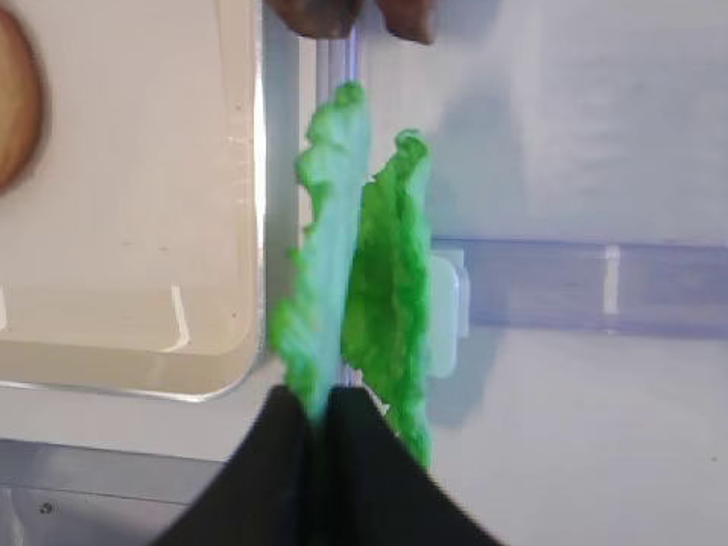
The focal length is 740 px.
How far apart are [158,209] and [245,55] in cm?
6.9

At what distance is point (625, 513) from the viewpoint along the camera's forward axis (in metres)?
0.29

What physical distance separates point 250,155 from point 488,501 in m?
0.17

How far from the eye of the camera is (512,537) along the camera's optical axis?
30.3 centimetres

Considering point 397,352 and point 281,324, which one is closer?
point 281,324

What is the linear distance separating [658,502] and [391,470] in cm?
23.9

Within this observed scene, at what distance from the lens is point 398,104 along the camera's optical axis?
27.3 centimetres

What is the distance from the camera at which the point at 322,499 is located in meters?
0.11

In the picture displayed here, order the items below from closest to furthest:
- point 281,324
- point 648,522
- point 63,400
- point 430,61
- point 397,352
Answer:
point 281,324, point 397,352, point 430,61, point 648,522, point 63,400

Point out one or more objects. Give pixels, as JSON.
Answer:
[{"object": "lettuce", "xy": [362, 268]}]

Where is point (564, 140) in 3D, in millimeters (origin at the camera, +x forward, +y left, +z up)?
(269, -71, 47)

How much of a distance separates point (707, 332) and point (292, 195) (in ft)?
0.53

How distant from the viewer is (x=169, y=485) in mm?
603

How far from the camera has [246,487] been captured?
0.09m

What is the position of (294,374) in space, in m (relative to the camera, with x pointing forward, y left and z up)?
(0.116, 0.011, -0.016)

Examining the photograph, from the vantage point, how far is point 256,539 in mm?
74

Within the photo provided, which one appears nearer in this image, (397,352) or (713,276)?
(397,352)

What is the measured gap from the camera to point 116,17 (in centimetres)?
27.8
